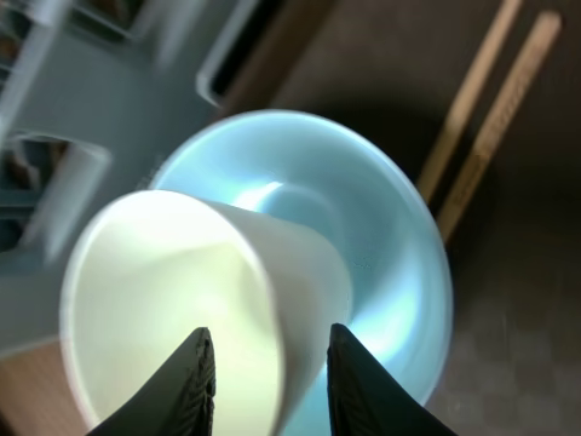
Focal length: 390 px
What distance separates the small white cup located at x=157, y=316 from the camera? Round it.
5 inches
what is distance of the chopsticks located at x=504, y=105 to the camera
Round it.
6 inches
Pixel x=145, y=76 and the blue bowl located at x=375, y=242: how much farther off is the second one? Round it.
1 inch
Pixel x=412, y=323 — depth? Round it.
6 inches
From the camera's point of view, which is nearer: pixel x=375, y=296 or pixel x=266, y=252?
pixel x=266, y=252
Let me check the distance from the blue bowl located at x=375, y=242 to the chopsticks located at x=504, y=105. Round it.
3 inches
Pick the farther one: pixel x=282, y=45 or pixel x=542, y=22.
pixel x=282, y=45
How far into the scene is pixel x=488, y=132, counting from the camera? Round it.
6 inches
